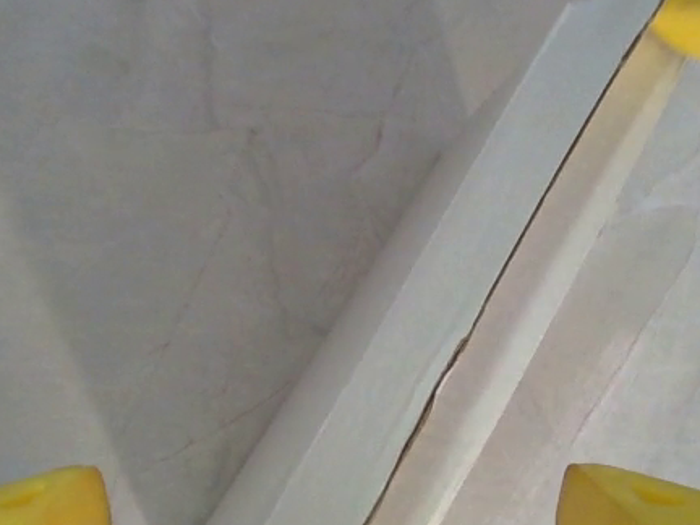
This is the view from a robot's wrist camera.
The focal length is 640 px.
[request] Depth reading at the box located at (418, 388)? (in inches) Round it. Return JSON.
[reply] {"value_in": 5}
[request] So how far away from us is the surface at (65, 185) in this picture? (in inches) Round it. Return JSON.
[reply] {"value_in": 10}
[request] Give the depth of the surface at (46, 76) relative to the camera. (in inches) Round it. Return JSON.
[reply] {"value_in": 10}
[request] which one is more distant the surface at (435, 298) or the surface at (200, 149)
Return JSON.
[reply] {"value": "surface at (200, 149)"}
